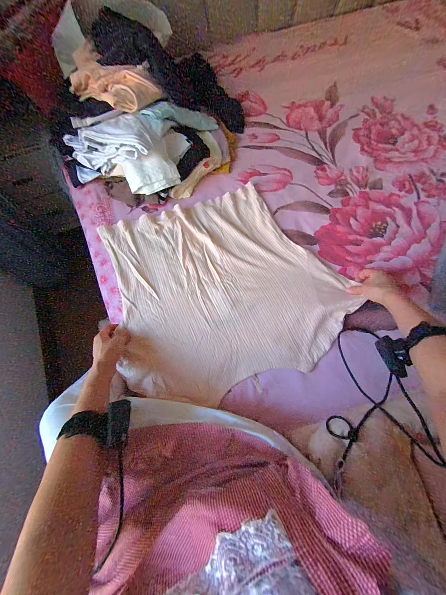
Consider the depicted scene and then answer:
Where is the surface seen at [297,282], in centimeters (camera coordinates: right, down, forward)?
(20.0, -4.1, 59.4)

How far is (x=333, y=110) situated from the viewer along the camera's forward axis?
813 millimetres

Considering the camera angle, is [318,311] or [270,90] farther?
[270,90]

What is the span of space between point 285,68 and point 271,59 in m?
0.067

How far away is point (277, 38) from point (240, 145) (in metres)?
0.547

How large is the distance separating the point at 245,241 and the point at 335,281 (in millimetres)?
273

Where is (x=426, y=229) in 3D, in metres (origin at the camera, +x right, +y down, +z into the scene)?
(0.607, -0.204, 0.659)

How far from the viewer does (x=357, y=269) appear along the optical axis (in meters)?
0.619

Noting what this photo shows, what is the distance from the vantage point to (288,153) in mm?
762

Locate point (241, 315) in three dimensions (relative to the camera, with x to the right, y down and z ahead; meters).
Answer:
(0.047, 0.047, 0.570)

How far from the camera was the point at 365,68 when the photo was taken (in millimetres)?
916

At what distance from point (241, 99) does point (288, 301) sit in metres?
0.767

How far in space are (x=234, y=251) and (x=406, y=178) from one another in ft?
2.073

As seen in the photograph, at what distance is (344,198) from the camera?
0.693 m

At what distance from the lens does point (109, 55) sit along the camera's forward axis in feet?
2.139

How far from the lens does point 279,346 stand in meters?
0.546

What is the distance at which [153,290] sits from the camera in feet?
1.932

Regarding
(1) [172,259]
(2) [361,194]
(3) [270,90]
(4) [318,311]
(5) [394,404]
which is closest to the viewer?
(5) [394,404]

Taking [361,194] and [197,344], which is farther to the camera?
[361,194]

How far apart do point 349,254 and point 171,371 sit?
1.920 feet

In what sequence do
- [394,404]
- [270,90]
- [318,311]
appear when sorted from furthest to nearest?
[270,90] > [318,311] > [394,404]

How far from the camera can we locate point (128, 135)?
0.582 meters

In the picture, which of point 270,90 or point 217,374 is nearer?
point 217,374
